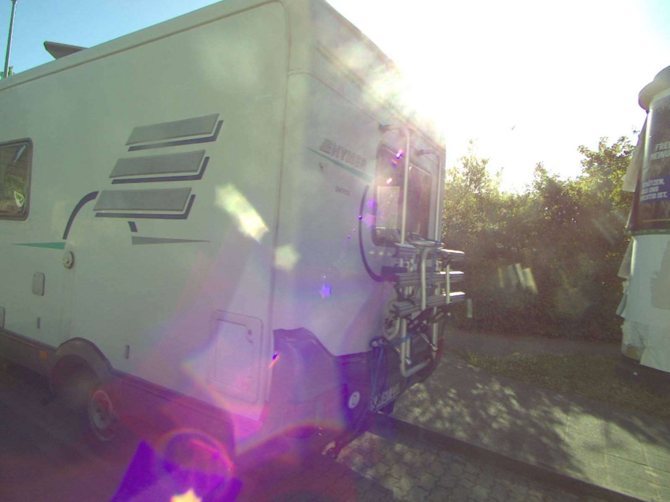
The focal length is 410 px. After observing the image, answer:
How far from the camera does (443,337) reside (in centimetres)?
338

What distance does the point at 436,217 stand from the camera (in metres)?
2.77

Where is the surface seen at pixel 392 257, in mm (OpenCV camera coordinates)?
(385, 39, 2774)

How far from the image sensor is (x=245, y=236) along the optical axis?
6.54 ft

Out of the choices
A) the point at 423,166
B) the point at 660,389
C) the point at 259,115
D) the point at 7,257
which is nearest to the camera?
the point at 259,115

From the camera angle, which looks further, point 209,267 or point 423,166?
point 423,166

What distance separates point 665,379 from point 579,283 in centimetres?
472

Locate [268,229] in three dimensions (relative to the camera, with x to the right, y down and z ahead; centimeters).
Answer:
(-32, -10, 196)

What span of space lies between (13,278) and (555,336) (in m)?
8.83

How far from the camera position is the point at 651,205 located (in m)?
5.53

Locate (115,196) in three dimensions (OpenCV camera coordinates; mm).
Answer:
(-1354, -320, 2554)

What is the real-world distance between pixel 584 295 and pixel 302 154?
9.20 meters

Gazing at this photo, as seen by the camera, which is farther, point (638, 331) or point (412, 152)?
point (638, 331)

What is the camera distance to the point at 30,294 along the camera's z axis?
3.10m

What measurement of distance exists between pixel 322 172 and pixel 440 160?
1754 mm

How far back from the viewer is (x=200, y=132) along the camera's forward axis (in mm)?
2190

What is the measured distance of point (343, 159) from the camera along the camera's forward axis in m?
2.12

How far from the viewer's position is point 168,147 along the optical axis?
2.32m

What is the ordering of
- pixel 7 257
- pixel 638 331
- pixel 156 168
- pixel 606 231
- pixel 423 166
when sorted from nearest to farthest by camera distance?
pixel 156 168 < pixel 423 166 < pixel 7 257 < pixel 638 331 < pixel 606 231

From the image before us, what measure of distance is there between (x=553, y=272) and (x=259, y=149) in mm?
9383

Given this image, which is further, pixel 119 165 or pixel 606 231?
pixel 606 231

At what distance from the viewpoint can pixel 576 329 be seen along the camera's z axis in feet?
28.6

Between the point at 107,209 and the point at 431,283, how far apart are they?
81.0 inches
